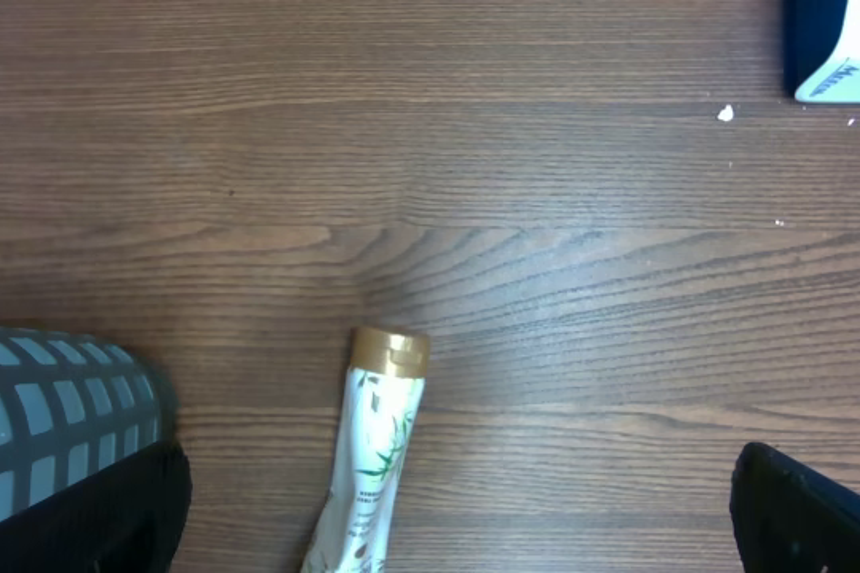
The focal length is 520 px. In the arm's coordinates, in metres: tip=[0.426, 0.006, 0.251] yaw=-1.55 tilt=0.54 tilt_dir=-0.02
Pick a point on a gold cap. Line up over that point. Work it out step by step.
Gold cap: pixel (386, 349)
Spot straight below the gripper: (444, 369)
Error right in the image ≈ -0.035 m
Error up in the image ≈ 0.015 m
Image right, in the arm's axes = (cos(yaw), sin(yaw)) = (cos(-1.55), sin(-1.55)) = (0.021, -1.000)
Image up, in the arm's axes = (-sin(yaw), cos(yaw)) = (1.000, 0.021)
Move = error right × image right + error up × image up = -0.035 × (0.021, -1.000) + 0.015 × (1.000, 0.021) = (0.014, 0.035) m
New position = tip + move = (0.426, 0.006) + (0.014, 0.035) = (0.440, 0.041) m
Distance to move = √(0.014² + 0.035²) = 0.038 m
Lined up before the move (within 0.02 m)? 0.038 ≥ 0.02, so no
